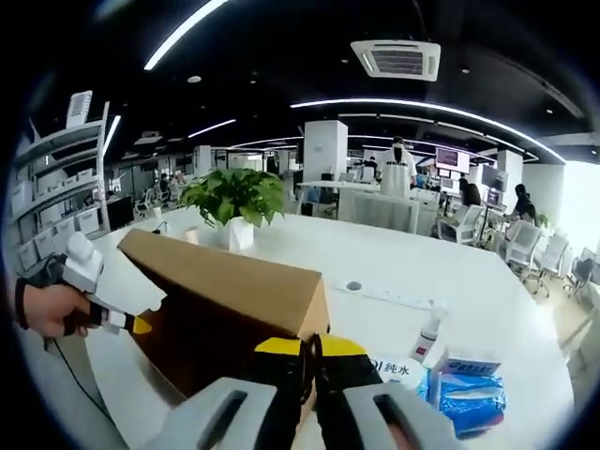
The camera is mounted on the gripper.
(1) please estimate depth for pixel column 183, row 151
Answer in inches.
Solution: 194.7 in.
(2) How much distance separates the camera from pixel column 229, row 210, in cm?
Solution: 55.3 cm.
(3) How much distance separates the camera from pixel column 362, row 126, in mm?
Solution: 5229 mm.
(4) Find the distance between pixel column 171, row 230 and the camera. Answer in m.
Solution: 0.923 m.
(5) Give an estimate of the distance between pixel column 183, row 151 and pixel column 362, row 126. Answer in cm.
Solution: 575.3 cm.
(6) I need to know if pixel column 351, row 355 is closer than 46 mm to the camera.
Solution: No.
